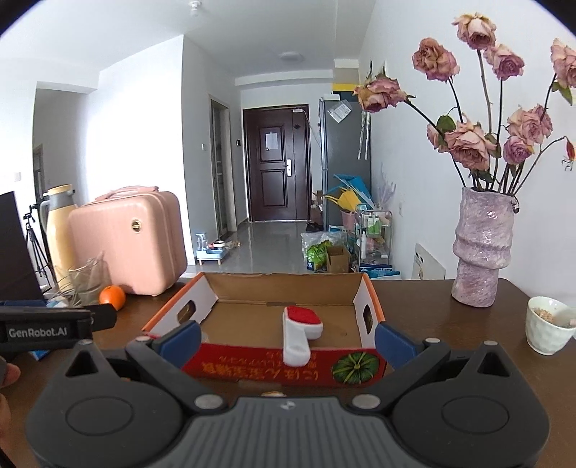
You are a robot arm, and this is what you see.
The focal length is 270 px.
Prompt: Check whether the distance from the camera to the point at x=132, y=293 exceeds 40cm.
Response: yep

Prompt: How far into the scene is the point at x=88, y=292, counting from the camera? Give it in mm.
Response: 504mm

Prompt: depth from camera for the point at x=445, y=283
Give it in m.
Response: 0.586m

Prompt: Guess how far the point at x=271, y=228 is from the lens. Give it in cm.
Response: 443.8cm

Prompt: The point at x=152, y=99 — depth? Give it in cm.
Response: 233.1cm

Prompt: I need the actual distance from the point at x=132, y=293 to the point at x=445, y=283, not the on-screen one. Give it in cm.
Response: 77.4cm

